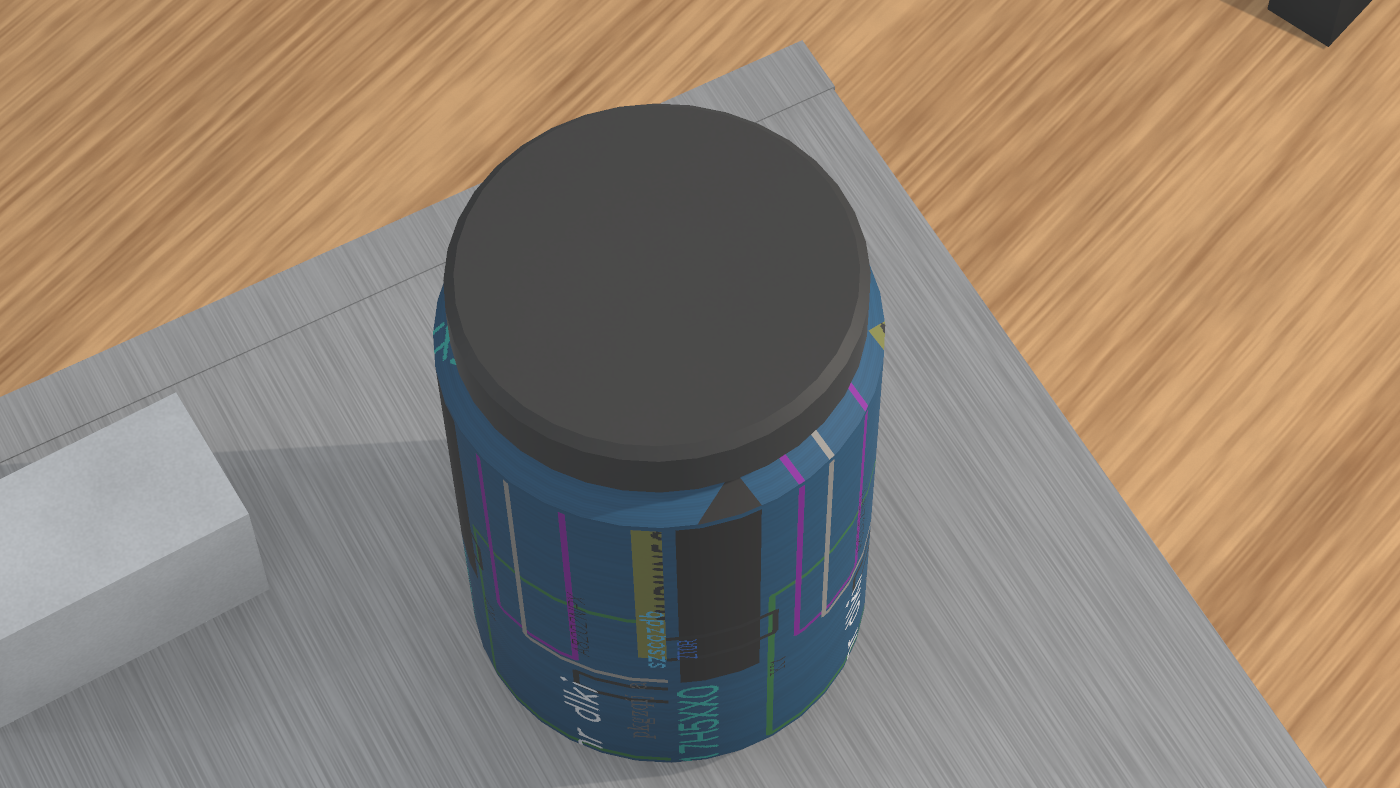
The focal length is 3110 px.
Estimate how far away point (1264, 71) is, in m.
2.00
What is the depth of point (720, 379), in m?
0.55
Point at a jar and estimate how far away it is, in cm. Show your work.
Position in the image: (662, 427)
Edges: (444, 419), (876, 446)
Size in the image = √((876 - 444)² + (446 - 419)²) = 433 px
True size ≈ 8.1 cm
Distance from the camera = focal length × true size / size in the image = 3110 × 8.1 / 433 = 58.2 cm
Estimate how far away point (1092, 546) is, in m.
0.68
